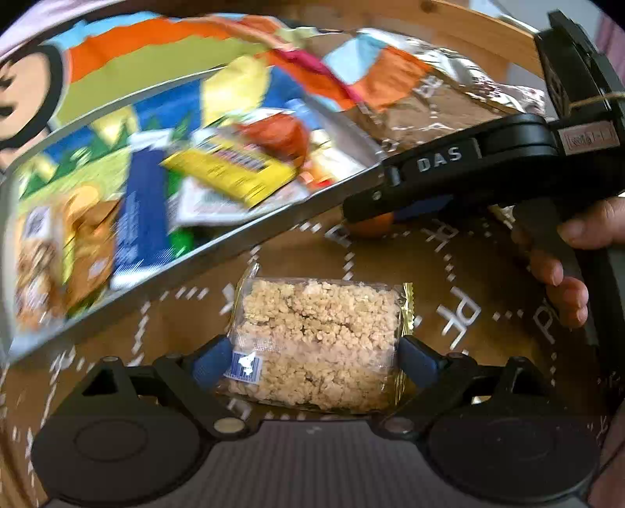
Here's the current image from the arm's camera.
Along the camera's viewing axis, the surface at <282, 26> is 35.9 cm out.
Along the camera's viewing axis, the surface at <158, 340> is 16.5 cm out.
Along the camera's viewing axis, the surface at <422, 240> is 20.4 cm out.
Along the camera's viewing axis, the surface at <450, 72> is 26.5 cm out.
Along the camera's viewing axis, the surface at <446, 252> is 19.4 cm out.
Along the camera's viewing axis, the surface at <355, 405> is 12.8 cm out.
